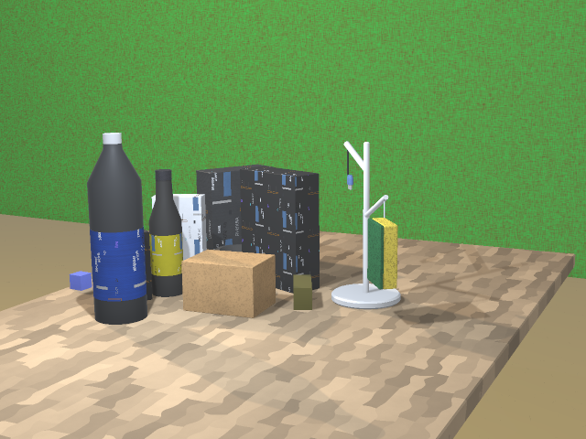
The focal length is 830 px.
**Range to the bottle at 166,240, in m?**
1.51

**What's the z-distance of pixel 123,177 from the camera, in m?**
1.34

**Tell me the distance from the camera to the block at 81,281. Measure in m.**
1.58

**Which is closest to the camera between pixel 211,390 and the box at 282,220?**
pixel 211,390

